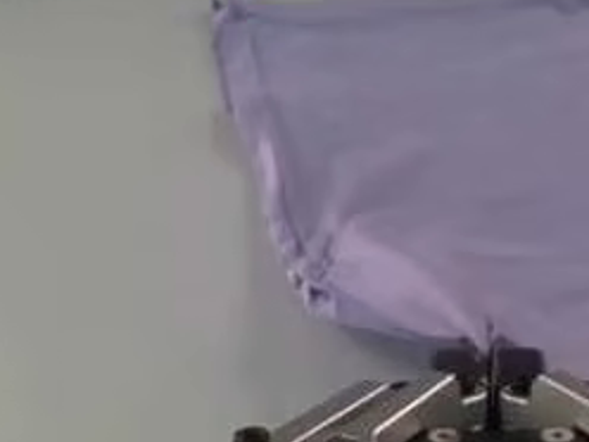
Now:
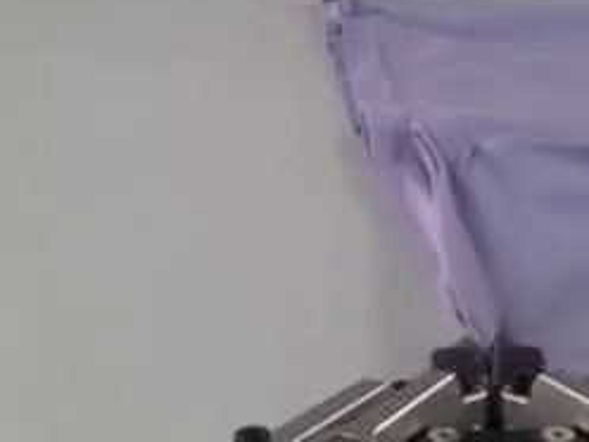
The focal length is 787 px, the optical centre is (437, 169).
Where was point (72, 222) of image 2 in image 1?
[12, 206]
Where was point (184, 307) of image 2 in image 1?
[99, 260]
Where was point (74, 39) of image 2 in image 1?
[8, 63]
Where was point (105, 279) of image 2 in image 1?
[39, 244]
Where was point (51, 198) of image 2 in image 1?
out of view
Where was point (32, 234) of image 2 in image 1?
out of view
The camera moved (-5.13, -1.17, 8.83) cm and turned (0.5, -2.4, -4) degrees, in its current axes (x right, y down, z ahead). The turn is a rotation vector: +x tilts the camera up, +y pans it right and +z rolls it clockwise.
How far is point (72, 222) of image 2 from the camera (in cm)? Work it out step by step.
In image 1: (12, 206)
Lens distortion: small
Without the rotation = (12, 206) rotated by (-0.5, 2.4, 4) degrees = (52, 184)
Parallax in y = 184 - 222 = -38 px
Pixels from centre = 184 - 169 = 15 px
Depth = (focal length × move down - pixels from centre × move ahead) / parallax = (787 × (-1.17) - 15 × 8.83) / (-38) = (-920.79 - 132.45) / (-38) = -1053.24 / (-38) = 27.7 cm
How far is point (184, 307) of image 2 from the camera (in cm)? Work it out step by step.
In image 1: (99, 260)
Lens distortion: small
Without the rotation = (99, 260) rotated by (-0.5, 2.4, 4) degrees = (131, 243)
Parallax in y = 243 - 307 = -64 px
Pixels from centre = 243 - 169 = 74 px
Depth = (focal length × move down - pixels from centre × move ahead) / parallax = (787 × (-1.17) - 74 × 8.83) / (-64) = (-920.79 - 653.42) / (-64) = -1574.21 / (-64) = 24.6 cm
